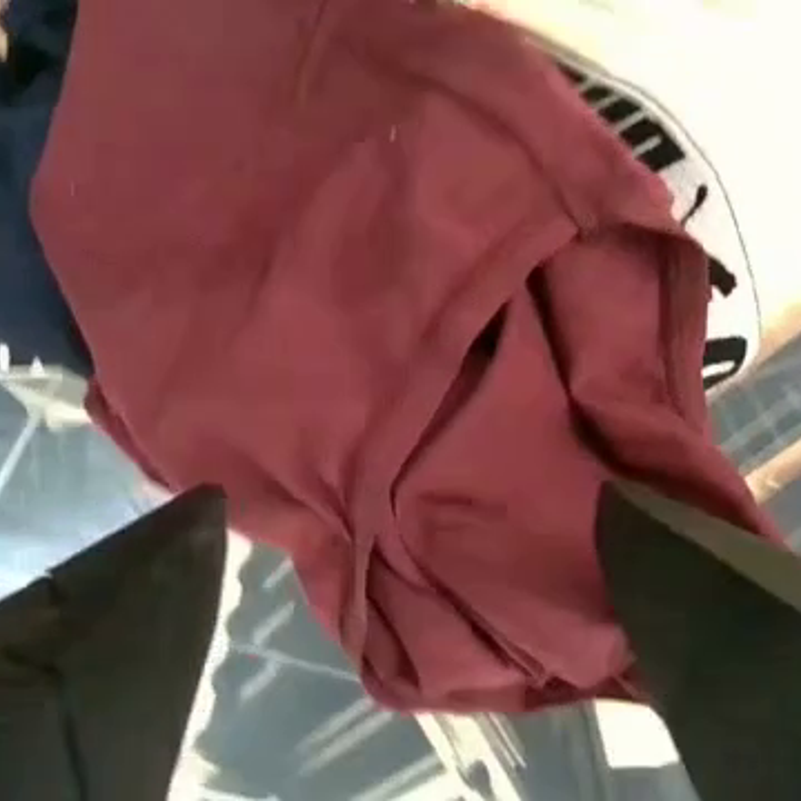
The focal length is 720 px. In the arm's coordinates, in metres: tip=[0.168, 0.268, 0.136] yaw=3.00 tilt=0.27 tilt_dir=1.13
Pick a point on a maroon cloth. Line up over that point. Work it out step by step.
Maroon cloth: pixel (366, 334)
Going straight down, the gripper lands at: (433, 453)
Gap right in the image ≈ -0.013 m
Gap up in the image ≈ 0.013 m
Image right, in the arm's axes = (cos(yaw), sin(yaw)) = (cos(3.00), sin(3.00)) = (-0.990, 0.141)
Image up, in the arm's axes = (-sin(yaw), cos(yaw)) = (-0.141, -0.990)
Move = gap right × image right + gap up × image up = -0.013 × (-0.990, 0.141) + 0.013 × (-0.141, -0.990) = (0.011, -0.015) m
Target = tip + move = (0.168, 0.268) + (0.011, -0.015) = (0.179, 0.253) m
Length of the move = √(0.011² + (-0.015)²) = 0.019 m
Lined up before moving (within 0.02 m)? 0.019 < 0.02, so yes
